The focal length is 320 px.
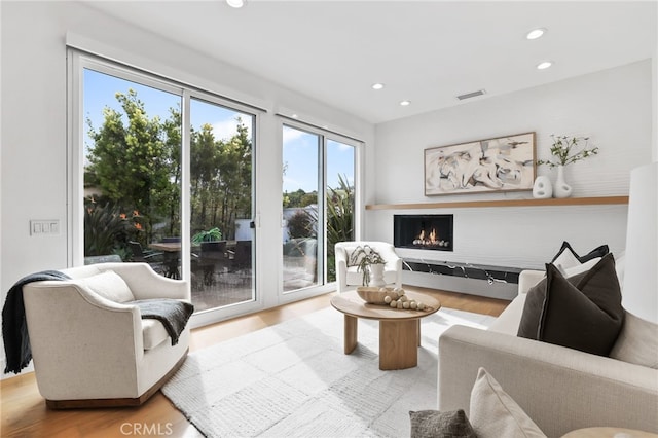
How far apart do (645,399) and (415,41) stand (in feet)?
9.55

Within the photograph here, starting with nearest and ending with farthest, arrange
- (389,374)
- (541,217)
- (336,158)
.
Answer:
(389,374), (541,217), (336,158)

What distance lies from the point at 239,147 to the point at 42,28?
68.2 inches

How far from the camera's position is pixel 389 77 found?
3.65 meters

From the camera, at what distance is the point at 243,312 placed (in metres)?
3.52

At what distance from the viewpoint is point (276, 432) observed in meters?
1.60

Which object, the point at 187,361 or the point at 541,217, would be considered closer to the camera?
the point at 187,361

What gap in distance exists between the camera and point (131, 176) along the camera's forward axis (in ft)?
9.09

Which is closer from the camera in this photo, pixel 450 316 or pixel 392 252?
pixel 450 316

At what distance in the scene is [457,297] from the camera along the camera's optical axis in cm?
429

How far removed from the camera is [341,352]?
8.23 feet

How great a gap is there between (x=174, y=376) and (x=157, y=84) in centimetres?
243

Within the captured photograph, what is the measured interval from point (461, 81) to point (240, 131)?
2.61 meters

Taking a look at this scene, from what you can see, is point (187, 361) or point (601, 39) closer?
point (187, 361)

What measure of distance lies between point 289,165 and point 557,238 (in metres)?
3.35

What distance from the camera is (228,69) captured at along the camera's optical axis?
133 inches

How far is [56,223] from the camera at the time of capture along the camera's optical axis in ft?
7.56

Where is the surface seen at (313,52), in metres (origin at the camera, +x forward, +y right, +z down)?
(3.11, -0.15, -1.60)

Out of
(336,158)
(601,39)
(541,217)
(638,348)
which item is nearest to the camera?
(638,348)

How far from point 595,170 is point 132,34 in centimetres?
482

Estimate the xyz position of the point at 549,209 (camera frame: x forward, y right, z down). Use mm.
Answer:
(3869, 2644, -117)

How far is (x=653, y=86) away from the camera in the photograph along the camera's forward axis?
126 inches

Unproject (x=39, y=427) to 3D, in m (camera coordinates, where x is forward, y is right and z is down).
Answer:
(1.64, -1.47, 1.06)
